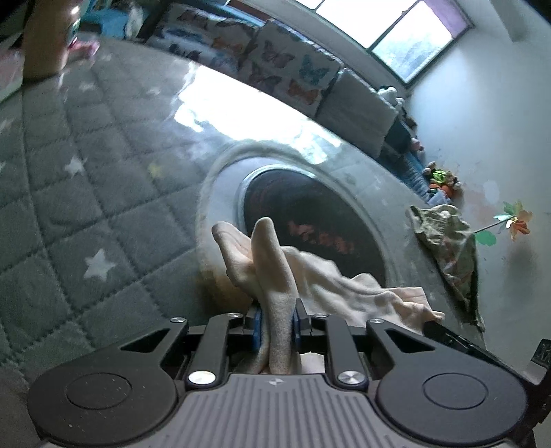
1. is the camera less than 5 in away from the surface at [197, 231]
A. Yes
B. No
B.
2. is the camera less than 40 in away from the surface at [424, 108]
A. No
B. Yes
A.
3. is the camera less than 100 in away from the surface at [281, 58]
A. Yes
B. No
A.
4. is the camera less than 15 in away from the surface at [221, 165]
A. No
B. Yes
B.
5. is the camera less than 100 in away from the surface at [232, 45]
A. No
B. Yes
B.
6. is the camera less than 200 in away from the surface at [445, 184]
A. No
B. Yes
B.
